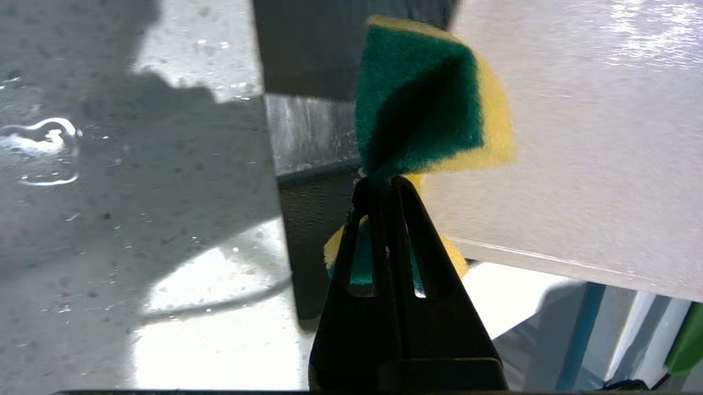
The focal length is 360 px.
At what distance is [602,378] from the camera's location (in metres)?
0.557
